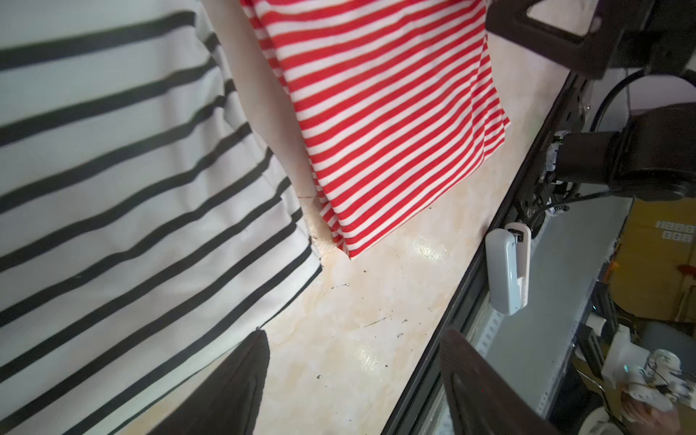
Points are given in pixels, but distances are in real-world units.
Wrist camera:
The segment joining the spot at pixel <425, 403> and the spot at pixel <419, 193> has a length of 0.257 m.
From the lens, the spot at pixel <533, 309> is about 0.421 m away.
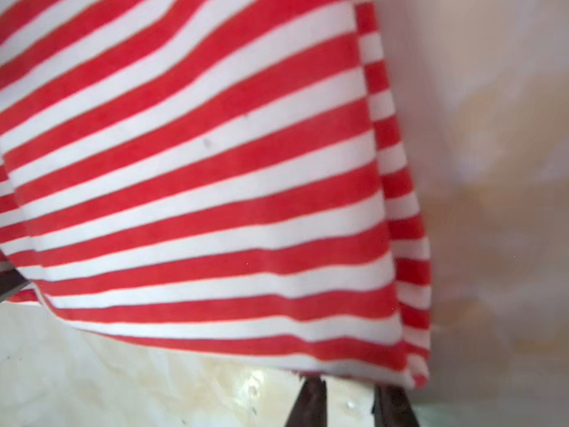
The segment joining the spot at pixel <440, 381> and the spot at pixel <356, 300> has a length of 0.028 m.
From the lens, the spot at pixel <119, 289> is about 0.135 m away.
